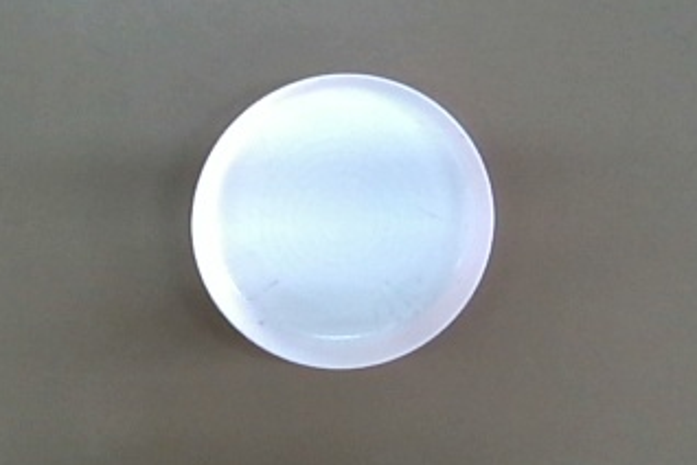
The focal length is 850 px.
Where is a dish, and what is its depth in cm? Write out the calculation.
Pixel: (345, 218)
Edges: (236, 328), (450, 114)
Size in pixels = sqrt((450 - 236)^2 + (328 - 114)^2) = 303 px
Actual size ≈ 18.6 cm
Distance from the camera = focal length * actual size / size in pixels = 850 * 18.6 / 303 = 52.2 cm
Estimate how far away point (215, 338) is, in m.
0.551
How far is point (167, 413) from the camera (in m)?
0.561
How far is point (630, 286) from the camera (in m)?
0.558
